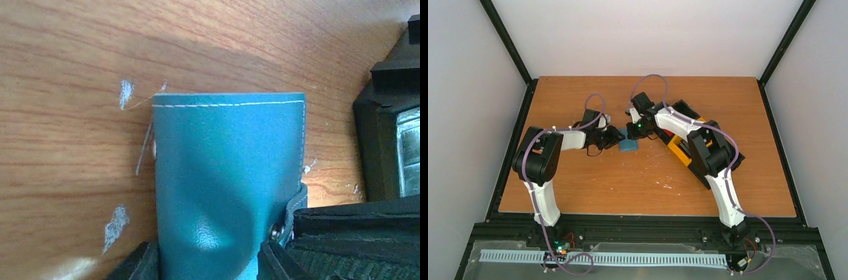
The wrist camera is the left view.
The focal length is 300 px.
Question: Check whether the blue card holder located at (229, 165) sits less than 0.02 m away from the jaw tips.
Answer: No

